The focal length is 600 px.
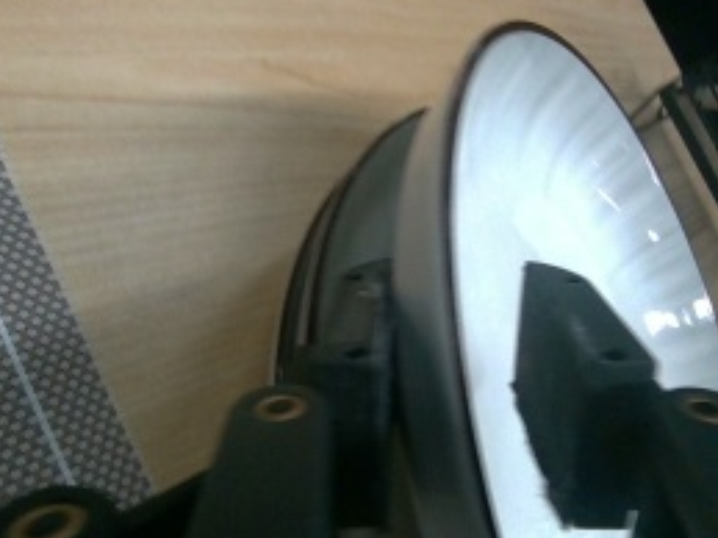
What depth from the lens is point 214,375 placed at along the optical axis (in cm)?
13.4

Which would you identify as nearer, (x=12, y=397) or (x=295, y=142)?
(x=12, y=397)

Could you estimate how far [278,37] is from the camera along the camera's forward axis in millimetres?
191

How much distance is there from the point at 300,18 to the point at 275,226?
8.1cm

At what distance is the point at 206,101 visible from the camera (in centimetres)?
16.4

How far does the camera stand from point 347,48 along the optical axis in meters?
0.21

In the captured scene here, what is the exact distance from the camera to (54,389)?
0.375ft

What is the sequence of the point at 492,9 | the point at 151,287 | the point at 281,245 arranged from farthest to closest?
the point at 492,9 → the point at 281,245 → the point at 151,287

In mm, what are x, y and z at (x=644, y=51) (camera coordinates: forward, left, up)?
(422, -205, 156)

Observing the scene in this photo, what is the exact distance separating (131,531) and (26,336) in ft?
0.22

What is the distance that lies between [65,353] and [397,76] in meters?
0.15

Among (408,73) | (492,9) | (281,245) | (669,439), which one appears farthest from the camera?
(492,9)

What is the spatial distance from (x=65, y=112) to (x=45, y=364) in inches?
2.27

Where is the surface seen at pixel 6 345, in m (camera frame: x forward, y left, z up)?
(0.113, 0.063, -0.014)

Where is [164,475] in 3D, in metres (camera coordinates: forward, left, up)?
(0.120, 0.038, -0.041)

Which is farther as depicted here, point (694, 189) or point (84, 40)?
point (694, 189)

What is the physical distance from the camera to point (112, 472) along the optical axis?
11.4cm

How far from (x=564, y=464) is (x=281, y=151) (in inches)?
4.81

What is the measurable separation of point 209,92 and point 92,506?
12.7 cm

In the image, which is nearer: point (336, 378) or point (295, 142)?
point (336, 378)

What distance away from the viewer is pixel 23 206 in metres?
0.12

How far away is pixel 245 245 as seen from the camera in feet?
0.50

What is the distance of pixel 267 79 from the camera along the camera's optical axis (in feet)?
0.59
